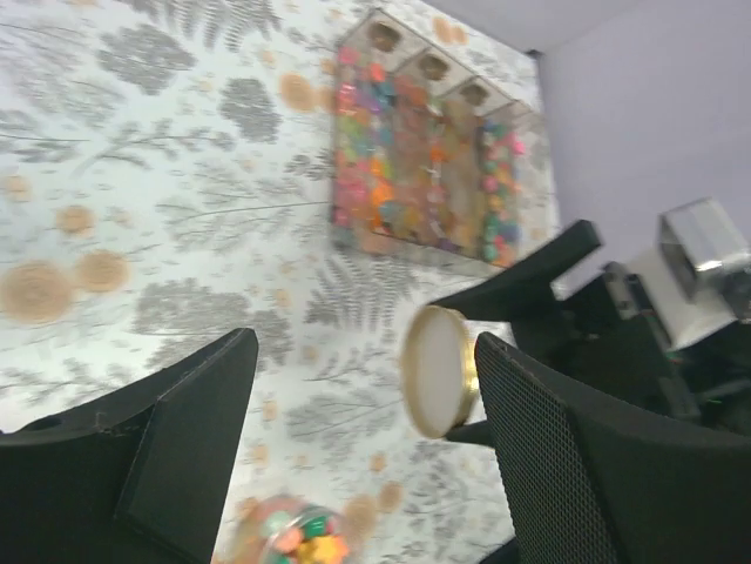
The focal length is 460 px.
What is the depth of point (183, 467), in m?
0.095
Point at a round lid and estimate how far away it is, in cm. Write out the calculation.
Pixel: (439, 373)
Endpoints: (434, 305), (443, 435)
Apparent span = sqrt((443 - 434)**2 + (435 - 305)**2) = 130 px
Real span ~ 8.1 cm
Depth = focal length * real span / apparent span = 460 * 8.1 / 130 = 28.7 cm
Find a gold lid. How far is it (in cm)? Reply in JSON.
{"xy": [428, 311], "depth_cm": 30.6}
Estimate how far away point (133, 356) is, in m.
0.324
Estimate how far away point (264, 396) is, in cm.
38.4
